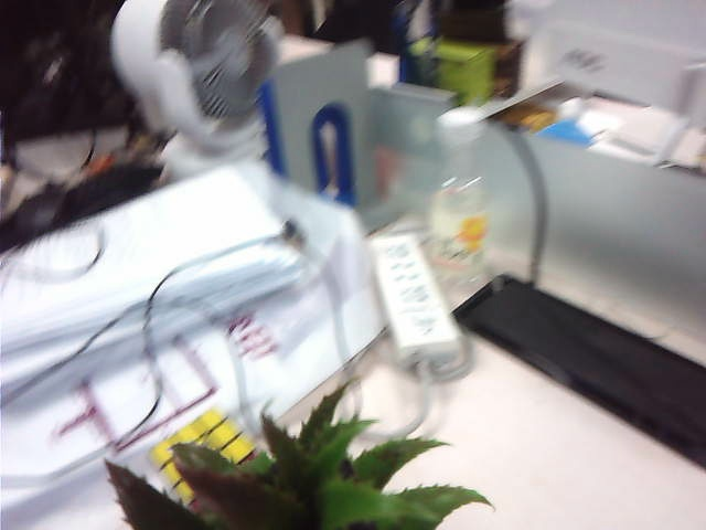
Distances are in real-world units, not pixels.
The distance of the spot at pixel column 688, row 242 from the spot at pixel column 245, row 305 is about 435 mm.
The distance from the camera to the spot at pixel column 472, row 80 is 799 mm.
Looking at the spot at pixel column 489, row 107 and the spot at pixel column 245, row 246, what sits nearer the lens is the spot at pixel column 245, row 246.
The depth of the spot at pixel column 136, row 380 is 453 mm.
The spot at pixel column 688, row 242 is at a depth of 478 mm.
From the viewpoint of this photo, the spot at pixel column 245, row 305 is 514 mm away.
